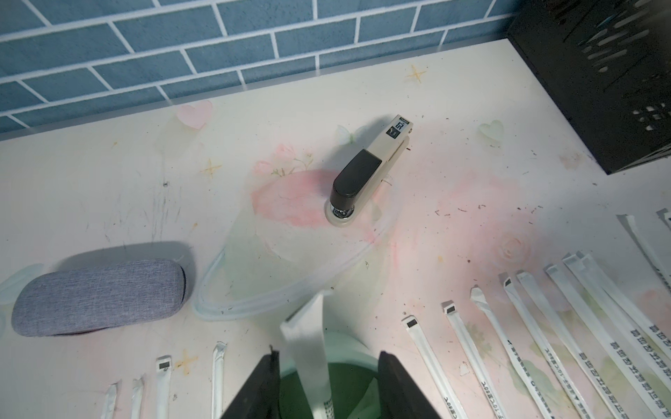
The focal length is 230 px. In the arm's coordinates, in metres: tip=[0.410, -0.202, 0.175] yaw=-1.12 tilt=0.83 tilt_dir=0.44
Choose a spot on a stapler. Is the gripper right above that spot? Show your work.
Stapler: at (364, 172)
Spot straight below the gripper: (326, 333)
Error right in the picture ≈ 0.039 m
Error up in the picture ≈ 0.145 m
Picture right, in the arm's axes = (cos(yaw), sin(yaw)) = (cos(-1.12), sin(-1.12)) = (0.436, -0.900)
Picture up, in the arm's axes = (-sin(yaw), cos(yaw)) = (0.900, 0.436)
Move = error right * picture right + error up * picture up = 0.039 * (0.436, -0.900) + 0.145 * (0.900, 0.436) = (0.148, 0.028) m
New position = tip + move = (0.410, -0.202) + (0.148, 0.028) = (0.558, -0.174) m
Length of the move = sqrt(0.148^2 + 0.028^2) = 0.151 m
Lined up (within 0.02 m)? 0.151 >= 0.02, so no
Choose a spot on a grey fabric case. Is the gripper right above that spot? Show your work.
Grey fabric case: at (92, 299)
Spot straight below the gripper: (326, 333)
Error right in the picture ≈ -0.225 m
Error up in the picture ≈ 0.031 m
Picture right, in the arm's axes = (cos(yaw), sin(yaw)) = (cos(-1.12), sin(-1.12)) = (0.436, -0.900)
Picture up, in the arm's axes = (-sin(yaw), cos(yaw)) = (0.900, 0.436)
Move = error right * picture right + error up * picture up = -0.225 * (0.436, -0.900) + 0.031 * (0.900, 0.436) = (-0.070, 0.216) m
New position = tip + move = (0.410, -0.202) + (-0.070, 0.216) = (0.340, 0.014) m
Length of the move = sqrt((-0.070)^2 + 0.216^2) = 0.227 m
Lined up (within 0.02 m)? 0.227 >= 0.02, so no
